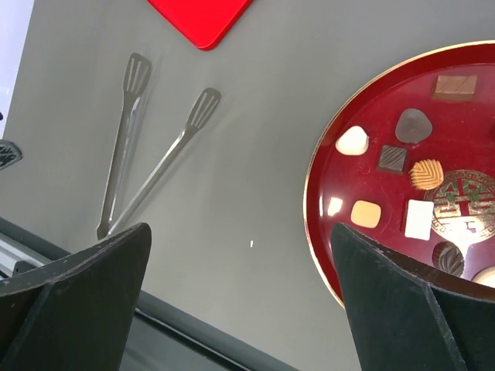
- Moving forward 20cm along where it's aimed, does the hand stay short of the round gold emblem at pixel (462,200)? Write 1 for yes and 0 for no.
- 0
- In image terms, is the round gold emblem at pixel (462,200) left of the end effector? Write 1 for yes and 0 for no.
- 0
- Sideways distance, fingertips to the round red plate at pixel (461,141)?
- right 21.4cm
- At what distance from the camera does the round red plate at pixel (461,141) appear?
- about 29.4cm
